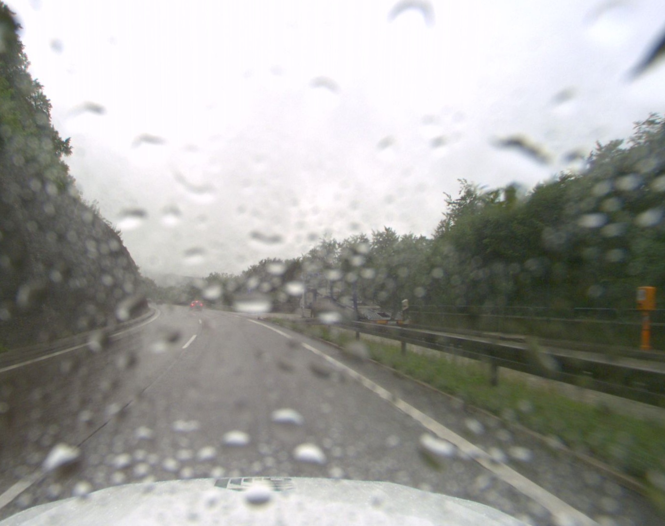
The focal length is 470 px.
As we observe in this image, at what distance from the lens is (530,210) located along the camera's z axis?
25760 millimetres

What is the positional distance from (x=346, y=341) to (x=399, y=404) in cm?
815

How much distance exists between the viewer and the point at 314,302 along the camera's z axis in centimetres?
4177

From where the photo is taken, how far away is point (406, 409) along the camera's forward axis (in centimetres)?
654

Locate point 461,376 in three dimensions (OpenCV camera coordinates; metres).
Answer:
(2.00, 1.85, 8.09)

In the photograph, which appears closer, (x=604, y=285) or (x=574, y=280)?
(x=604, y=285)

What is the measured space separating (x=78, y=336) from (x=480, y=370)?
656 inches

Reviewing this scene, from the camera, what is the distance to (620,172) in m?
32.7

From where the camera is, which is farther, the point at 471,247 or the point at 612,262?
the point at 471,247

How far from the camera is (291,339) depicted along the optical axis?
1830 centimetres

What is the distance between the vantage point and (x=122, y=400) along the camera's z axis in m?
6.80

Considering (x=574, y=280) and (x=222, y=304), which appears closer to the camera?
(x=574, y=280)

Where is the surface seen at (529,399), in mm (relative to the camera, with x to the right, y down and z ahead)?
(2314, 1671, 6166)

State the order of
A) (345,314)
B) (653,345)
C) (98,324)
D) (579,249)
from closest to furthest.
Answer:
(653,345), (98,324), (579,249), (345,314)

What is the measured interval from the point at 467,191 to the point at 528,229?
23379 millimetres

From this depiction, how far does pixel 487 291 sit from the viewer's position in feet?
110

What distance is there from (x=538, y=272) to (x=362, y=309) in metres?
11.7

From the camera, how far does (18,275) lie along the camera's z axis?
15.6 metres

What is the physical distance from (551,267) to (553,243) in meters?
1.84

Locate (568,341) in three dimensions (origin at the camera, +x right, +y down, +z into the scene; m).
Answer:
(7.73, 2.73, 17.60)

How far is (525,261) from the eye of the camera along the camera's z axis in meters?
28.3

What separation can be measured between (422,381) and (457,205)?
42.6m

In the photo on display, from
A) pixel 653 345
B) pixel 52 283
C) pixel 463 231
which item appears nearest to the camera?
pixel 653 345
